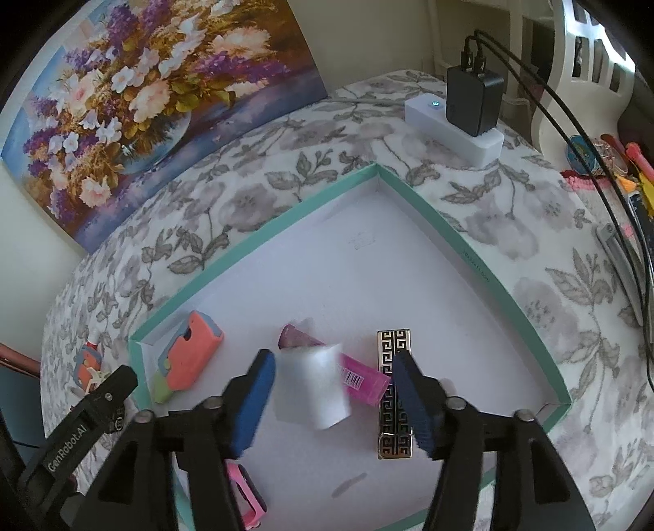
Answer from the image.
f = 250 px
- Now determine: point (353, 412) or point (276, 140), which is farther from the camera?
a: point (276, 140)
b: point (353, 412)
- a
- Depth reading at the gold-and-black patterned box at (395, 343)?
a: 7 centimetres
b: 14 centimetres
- b
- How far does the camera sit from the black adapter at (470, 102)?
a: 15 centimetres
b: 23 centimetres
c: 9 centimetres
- a
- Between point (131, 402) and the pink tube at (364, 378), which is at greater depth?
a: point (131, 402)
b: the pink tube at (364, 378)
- a
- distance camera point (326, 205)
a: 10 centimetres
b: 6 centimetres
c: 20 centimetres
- c
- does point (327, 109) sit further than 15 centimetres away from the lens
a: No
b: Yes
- b
